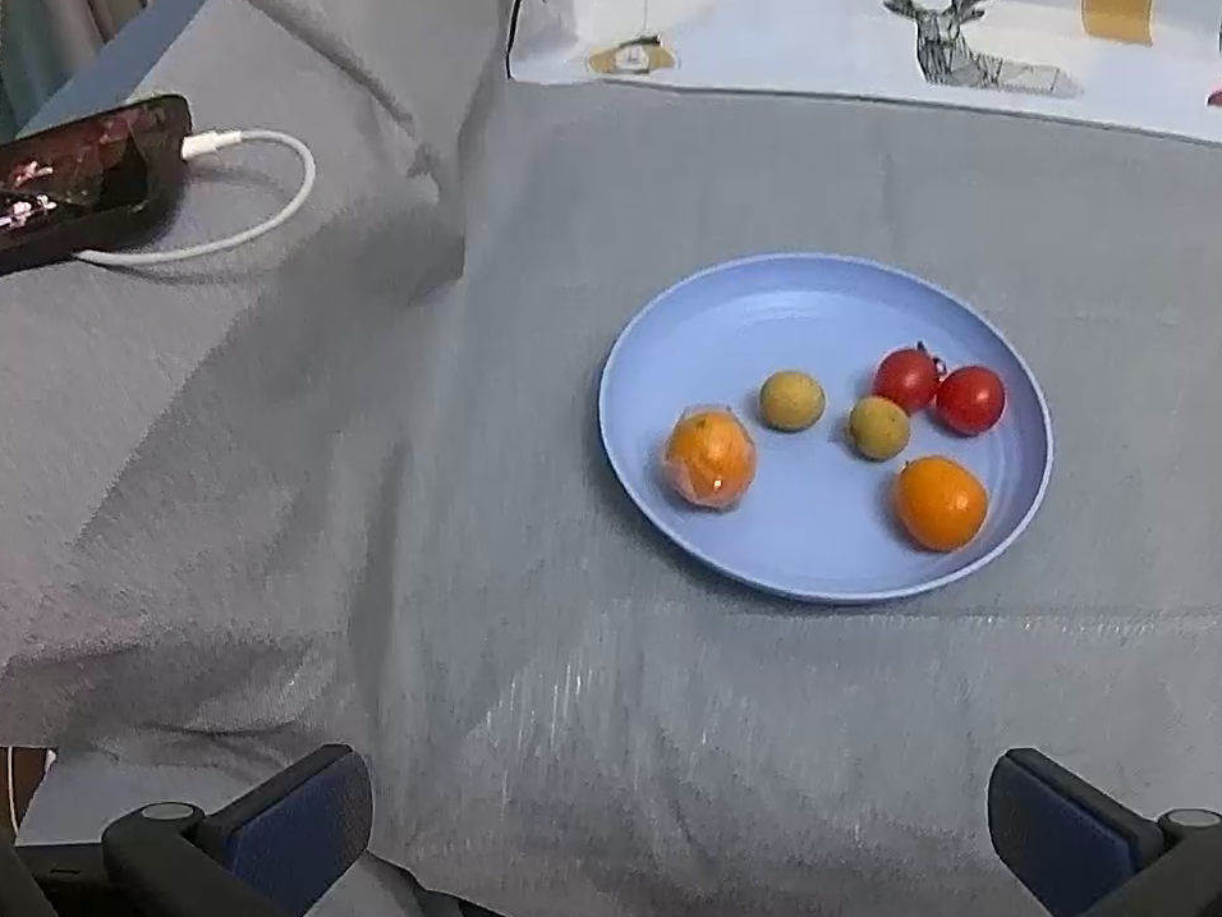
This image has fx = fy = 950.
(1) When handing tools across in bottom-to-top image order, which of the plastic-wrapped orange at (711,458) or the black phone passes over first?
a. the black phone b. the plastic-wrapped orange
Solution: b
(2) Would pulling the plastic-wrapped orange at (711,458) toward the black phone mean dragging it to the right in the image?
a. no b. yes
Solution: a
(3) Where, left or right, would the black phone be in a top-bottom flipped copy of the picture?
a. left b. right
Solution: a
